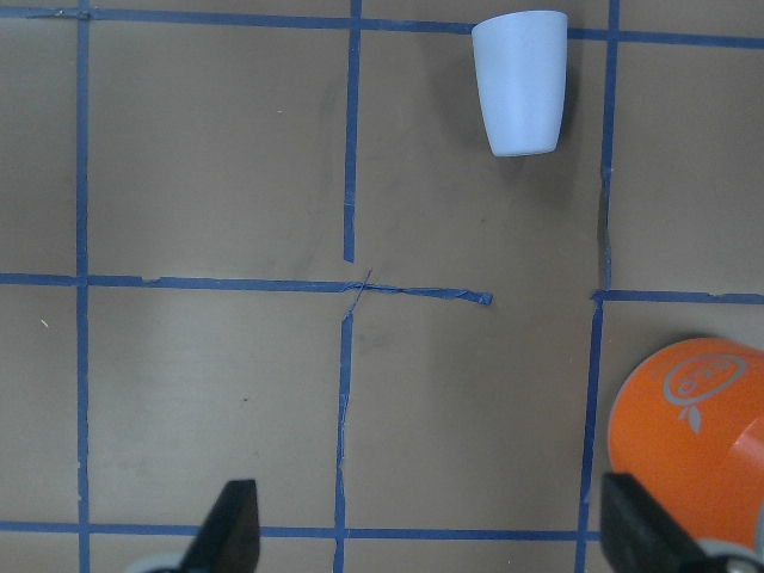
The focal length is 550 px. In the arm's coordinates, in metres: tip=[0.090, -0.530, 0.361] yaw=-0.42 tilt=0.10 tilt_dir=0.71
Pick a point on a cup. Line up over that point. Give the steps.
Cup: at (521, 47)
Spot straight below the gripper: (385, 344)
Offset right in the image: about 0.110 m
Offset up in the image: about 0.243 m
Image right, in the arm's axes = (cos(yaw), sin(yaw)) = (cos(-0.42), sin(-0.42)) = (0.913, -0.408)
Image up, in the arm's axes = (-sin(yaw), cos(yaw)) = (0.408, 0.913)
Move = offset right * image right + offset up * image up = 0.110 * (0.913, -0.408) + 0.243 * (0.408, 0.913) = (0.200, 0.177) m
New position = tip + move = (0.090, -0.530) + (0.200, 0.177) = (0.290, -0.353) m
Length of the move = sqrt(0.200^2 + 0.177^2) = 0.267 m
Lined up before the move (within 0.02 m)? 0.267 >= 0.02, so no
